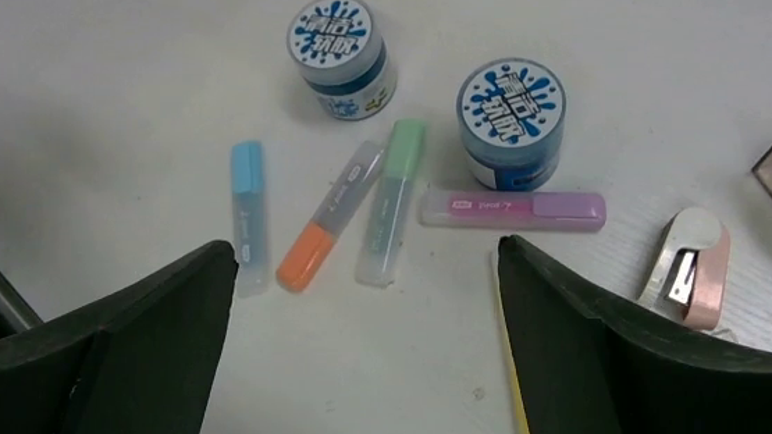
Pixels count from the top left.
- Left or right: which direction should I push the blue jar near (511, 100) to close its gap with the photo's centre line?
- Left
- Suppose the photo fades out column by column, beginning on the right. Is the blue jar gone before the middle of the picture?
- Yes
